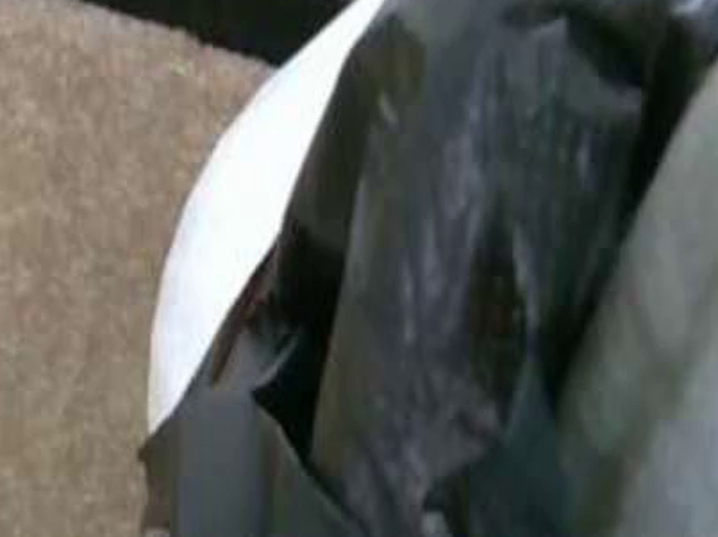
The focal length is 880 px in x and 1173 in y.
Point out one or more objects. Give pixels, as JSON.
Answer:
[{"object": "black bag", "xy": [427, 323]}]

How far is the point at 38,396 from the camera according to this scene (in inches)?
14.79

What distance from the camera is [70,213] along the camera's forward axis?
0.414 meters

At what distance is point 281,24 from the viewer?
1.559 ft

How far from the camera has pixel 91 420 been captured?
0.383 metres

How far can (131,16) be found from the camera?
1.525ft

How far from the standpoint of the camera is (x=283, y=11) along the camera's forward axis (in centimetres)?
47.1

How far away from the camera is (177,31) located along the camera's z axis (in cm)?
47.3

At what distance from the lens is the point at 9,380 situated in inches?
14.67
